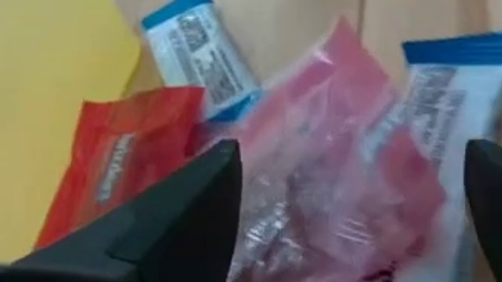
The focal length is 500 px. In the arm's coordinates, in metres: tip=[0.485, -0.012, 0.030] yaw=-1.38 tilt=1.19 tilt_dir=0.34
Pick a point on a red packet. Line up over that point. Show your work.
Red packet: pixel (132, 135)
Going straight down, the gripper lands at: (362, 173)
Offset right in the image ≈ -0.077 m
Offset up in the image ≈ 0.038 m
Image right, in the arm's axes = (cos(yaw), sin(yaw)) = (cos(-1.38), sin(-1.38)) = (0.190, -0.982)
Image up, in the arm's axes = (-sin(yaw), cos(yaw)) = (0.982, 0.190)
Move = offset right × image right + offset up × image up = -0.077 × (0.190, -0.982) + 0.038 × (0.982, 0.190) = (0.023, 0.083) m
Goal = tip + move = (0.485, -0.012) + (0.023, 0.083) = (0.508, 0.071) m
Distance to move = √(0.023² + 0.083²) = 0.086 m
Lined up to begin with (within 0.02 m)? 0.086 ≥ 0.02, so no
